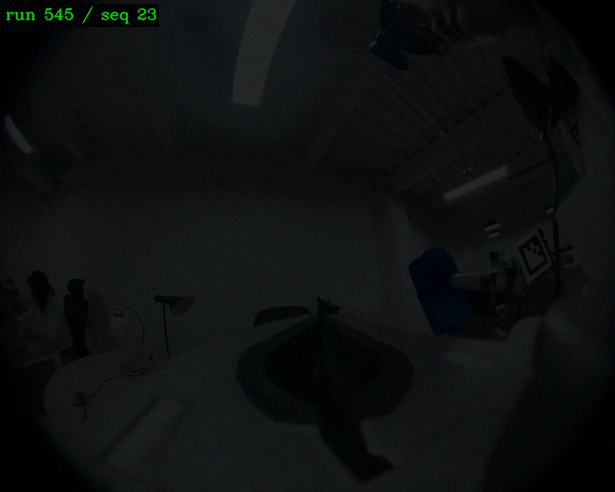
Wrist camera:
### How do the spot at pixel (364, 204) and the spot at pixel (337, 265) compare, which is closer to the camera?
That's the spot at pixel (337, 265).

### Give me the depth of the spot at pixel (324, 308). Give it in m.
1.24 m.

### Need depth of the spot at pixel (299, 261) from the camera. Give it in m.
Depth: 1.43 m.

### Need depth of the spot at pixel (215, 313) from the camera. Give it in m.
Its depth is about 1.03 m.

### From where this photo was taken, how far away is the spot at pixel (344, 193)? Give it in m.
I'd say 1.90 m.

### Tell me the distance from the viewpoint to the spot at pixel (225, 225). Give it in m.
About 1.23 m.

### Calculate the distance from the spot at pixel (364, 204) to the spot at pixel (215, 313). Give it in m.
It comes to 2.22 m.

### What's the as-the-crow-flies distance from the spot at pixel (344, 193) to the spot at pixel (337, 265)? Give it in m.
About 1.00 m apart.

